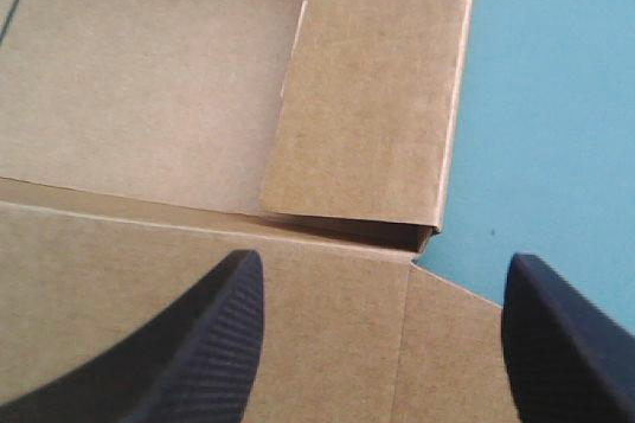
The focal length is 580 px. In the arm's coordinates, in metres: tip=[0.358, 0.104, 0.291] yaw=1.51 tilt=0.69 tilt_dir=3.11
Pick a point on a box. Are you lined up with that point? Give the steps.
Box: pixel (196, 114)
Where the gripper would land if it went straight down: (385, 313)
Error right in the image ~ -0.114 m
Error up in the image ~ 0.116 m
Image right, in the arm's axes = (cos(yaw), sin(yaw)) = (cos(1.51), sin(1.51)) = (0.061, 0.998)
Image up, in the arm's axes = (-sin(yaw), cos(yaw)) = (-0.998, 0.061)
Move = error right * image right + error up * image up = -0.114 * (0.061, 0.998) + 0.116 * (-0.998, 0.061) = (-0.123, -0.107) m
Target = tip + move = (0.358, 0.104) + (-0.123, -0.107) = (0.235, -0.003) m
Length of the move = sqrt((-0.123)**2 + (-0.107)**2) = 0.163 m
Lined up (within 0.02 m)? 0.163 >= 0.02, so no
